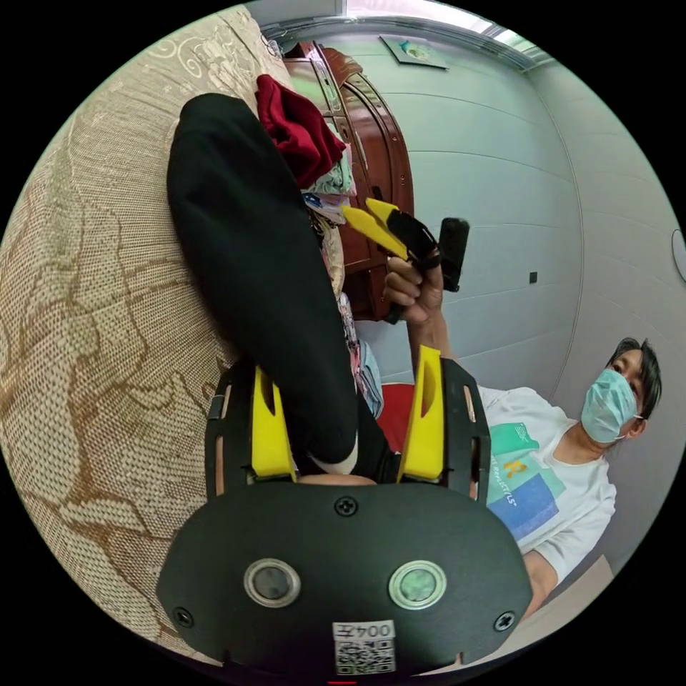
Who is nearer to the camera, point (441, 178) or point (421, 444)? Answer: Point (421, 444).
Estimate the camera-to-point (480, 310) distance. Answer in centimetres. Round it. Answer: 146 centimeters.
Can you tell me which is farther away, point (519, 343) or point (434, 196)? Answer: Point (519, 343).
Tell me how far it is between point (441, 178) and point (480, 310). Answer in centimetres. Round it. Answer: 109 centimeters.
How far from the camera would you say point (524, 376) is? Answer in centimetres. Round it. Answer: 177 centimeters.
